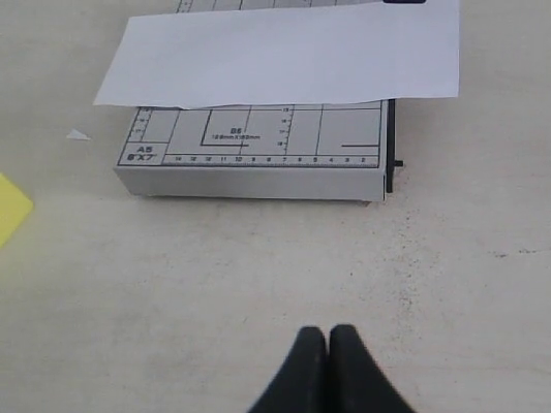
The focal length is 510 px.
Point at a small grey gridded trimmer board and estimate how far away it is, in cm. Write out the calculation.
Position in the image: (295, 152)
Edges: (254, 105), (254, 197)
Apparent size = 197 - 105 = 92 px
Real size ≈ 6.3 cm
Distance from the camera = focal length · real size / apparent size = 510 · 6.3 / 92 = 34.9 cm
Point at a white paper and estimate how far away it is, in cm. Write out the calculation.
Position in the image: (366, 52)
Edges: (111, 67), (458, 47)
Apparent size = √((458 - 111)² + (67 - 47)²) = 348 px
Real size ≈ 25.8 cm
Distance from the camera = focal length · real size / apparent size = 510 · 25.8 / 348 = 37.8 cm
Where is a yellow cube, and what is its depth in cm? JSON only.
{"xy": [19, 211], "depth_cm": 36.6}
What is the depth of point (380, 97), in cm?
34.2
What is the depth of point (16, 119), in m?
0.428
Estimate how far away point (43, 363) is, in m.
0.308
